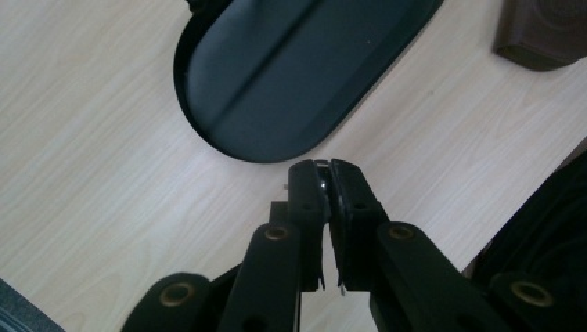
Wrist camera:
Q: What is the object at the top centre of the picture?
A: A dark tray with a rounded end
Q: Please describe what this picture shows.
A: A black robotic gripper is positioned above a light wood-grain surface, near a dark rounded tray-like object and a brown object that is only partly in view.
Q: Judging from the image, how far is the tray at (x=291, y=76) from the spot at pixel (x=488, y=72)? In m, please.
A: 0.197 m
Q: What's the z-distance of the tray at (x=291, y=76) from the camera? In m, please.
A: 0.284 m
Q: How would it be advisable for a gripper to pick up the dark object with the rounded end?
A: Grip it by its raised rim
